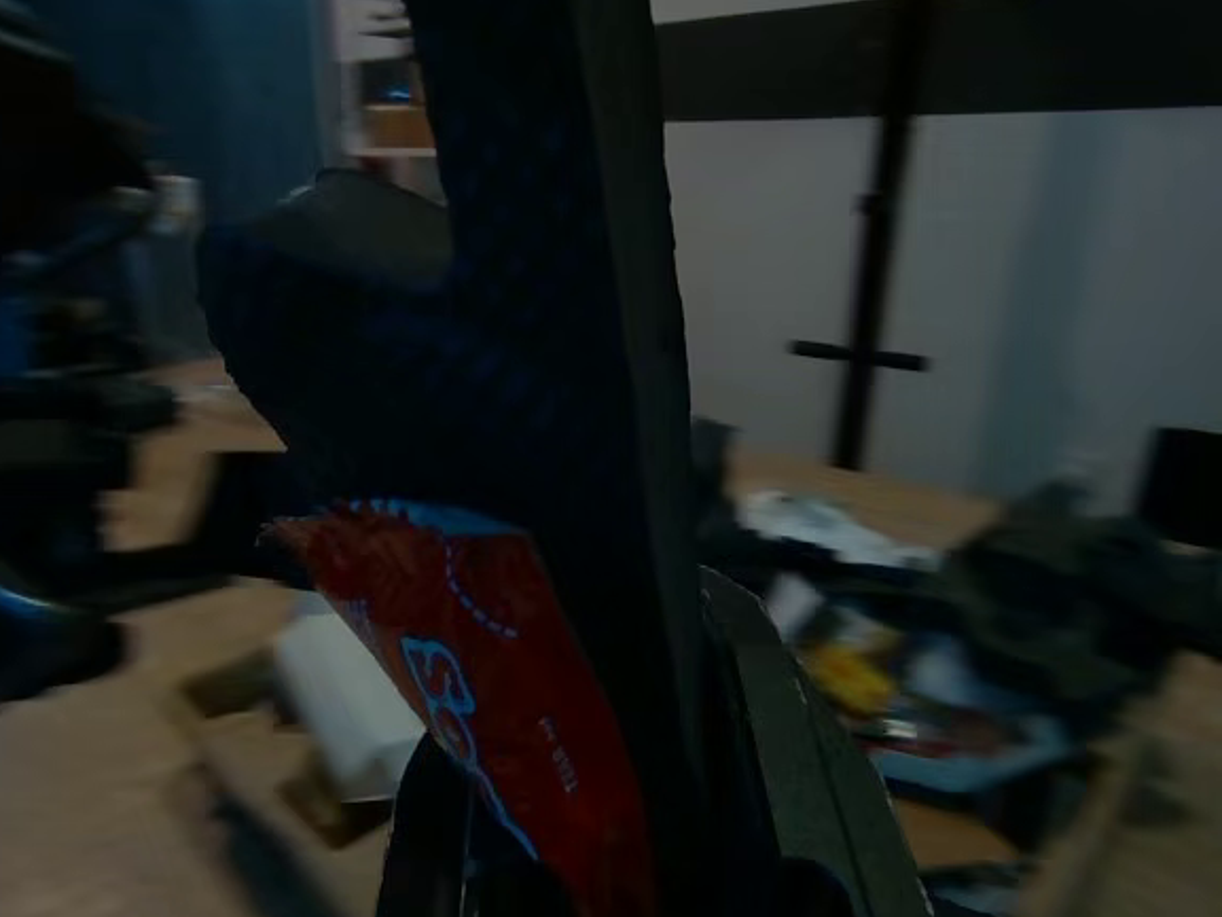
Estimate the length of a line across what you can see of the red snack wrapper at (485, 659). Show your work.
Real size ≈ 4.1 cm
Opposite edges: (378, 502), (656, 910)
Apparent size = √((656 - 378)² + (910 - 502)²) = 494 px
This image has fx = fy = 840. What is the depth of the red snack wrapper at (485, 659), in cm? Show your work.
Depth = focal length × real size / apparent size = 840 × 4.1 / 494 = 7.0 cm
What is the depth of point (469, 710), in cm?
6.7
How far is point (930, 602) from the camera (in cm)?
32.9
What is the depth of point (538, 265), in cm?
6.1
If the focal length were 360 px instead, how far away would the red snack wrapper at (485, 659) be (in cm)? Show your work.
Depth = focal length × real size / apparent size = 360 × 4.1 / 494 = 3.0 cm
